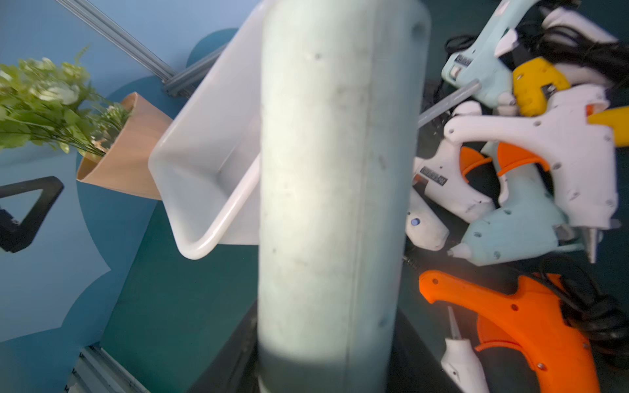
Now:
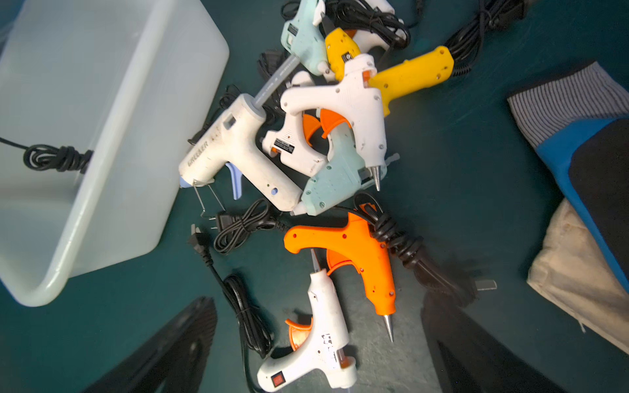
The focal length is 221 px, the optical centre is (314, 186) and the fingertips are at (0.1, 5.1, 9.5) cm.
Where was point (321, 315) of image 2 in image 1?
out of view
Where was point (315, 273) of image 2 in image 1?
[455, 341]
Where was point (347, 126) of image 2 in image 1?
[537, 168]
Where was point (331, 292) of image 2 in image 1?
[479, 376]
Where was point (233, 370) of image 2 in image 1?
out of view
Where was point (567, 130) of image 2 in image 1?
out of view
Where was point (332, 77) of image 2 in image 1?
[512, 111]
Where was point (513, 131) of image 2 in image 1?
out of view
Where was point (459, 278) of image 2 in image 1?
out of view
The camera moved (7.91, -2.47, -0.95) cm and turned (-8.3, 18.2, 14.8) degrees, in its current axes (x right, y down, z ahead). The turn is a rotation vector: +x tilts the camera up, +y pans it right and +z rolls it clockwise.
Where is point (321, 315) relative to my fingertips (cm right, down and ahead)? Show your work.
Same point in image 1: out of view, so can't triangulate
Depth by eye ≈ 23.4 cm
Right of the camera ≈ 0.8 cm
Down from the camera ≈ 12.9 cm
From the fingertips = (right, down, depth) - fingertips = (0.8, 12.9, 23.4) - (0.1, 5.1, 9.5) = (0.7, 7.8, 13.9) cm
Would closing now pinch that exact spot? no
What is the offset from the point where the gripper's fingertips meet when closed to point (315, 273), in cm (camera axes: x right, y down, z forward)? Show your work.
Same point in image 1: (455, 341)
Lens distortion: small
Without the rotation = (455, 341) rotated by (8.3, -18.2, -14.8) degrees = (388, 256)
Parallax in x = 388 - 315 = 73 px
Pixels from centre = 388 - 314 = 74 px
Depth = (focal length × move right - pixels from centre × move ahead) / parallax = (221 × 7.91 - 74 × (-0.95)) / 73 = (1748.11 - (-70.3)) / 73 = 1818.41 / 73 = 24.9 cm
Right of the camera ≈ 0.2 cm
Down from the camera ≈ 9.3 cm
From the fingertips = (right, down, depth) - fingertips = (0.2, 9.3, 24.9) - (0.1, 5.1, 9.5) = (0.1, 4.2, 15.4) cm
Would closing now pinch that exact spot? no
